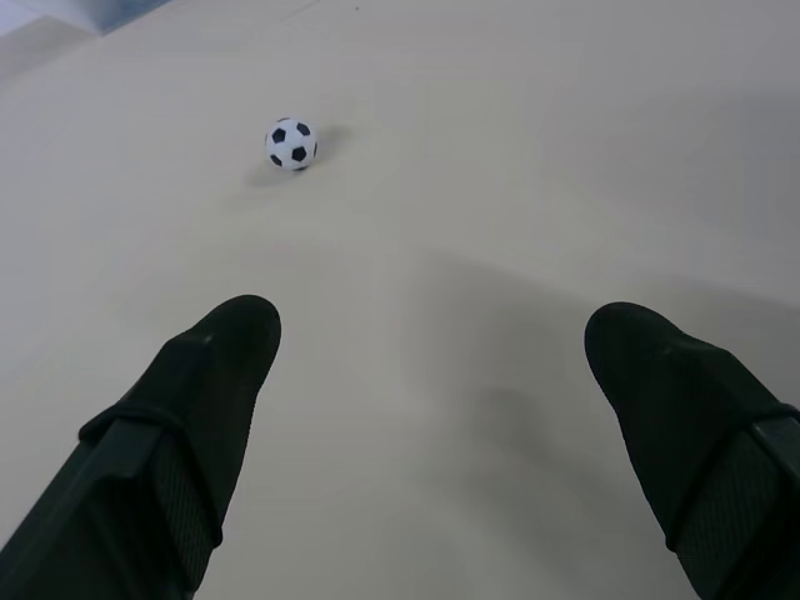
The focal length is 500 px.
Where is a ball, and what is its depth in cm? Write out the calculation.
Pixel: (290, 143)
Edge pixels: (265, 144), (318, 144)
Span in pixels = 318 - 265 = 53 px
Real span: about 2.7 cm
Distance = focal length * real span / span in pixels = 500 * 2.7 / 53 = 25.5 cm
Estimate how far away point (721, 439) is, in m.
0.06
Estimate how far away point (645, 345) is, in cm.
8.3
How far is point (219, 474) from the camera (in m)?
0.07
